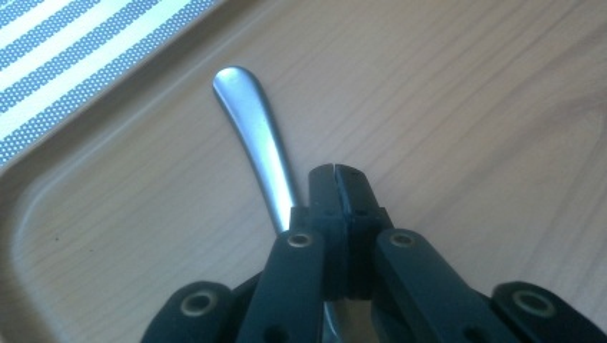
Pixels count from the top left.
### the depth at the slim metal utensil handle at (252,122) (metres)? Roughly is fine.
0.12 m

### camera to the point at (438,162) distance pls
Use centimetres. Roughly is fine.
12 cm

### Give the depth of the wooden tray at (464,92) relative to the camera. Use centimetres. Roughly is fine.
13 cm

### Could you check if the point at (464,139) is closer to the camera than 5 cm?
no

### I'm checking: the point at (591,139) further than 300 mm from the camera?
no

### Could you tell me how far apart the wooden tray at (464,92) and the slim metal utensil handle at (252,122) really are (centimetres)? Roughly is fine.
9 cm

